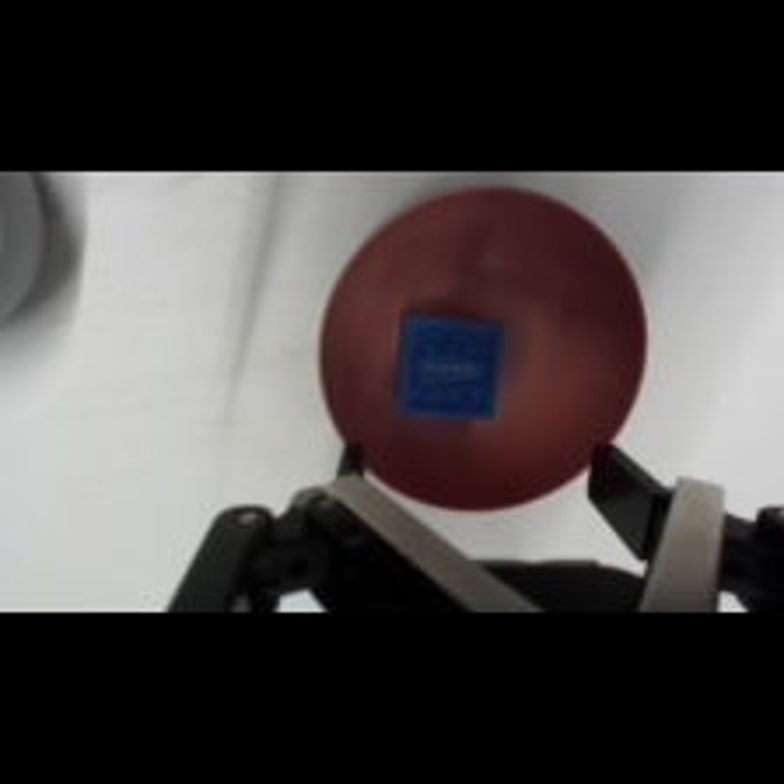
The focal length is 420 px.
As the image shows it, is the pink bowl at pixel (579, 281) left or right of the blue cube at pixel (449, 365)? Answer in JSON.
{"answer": "right"}
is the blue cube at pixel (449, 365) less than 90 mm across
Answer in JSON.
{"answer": true}
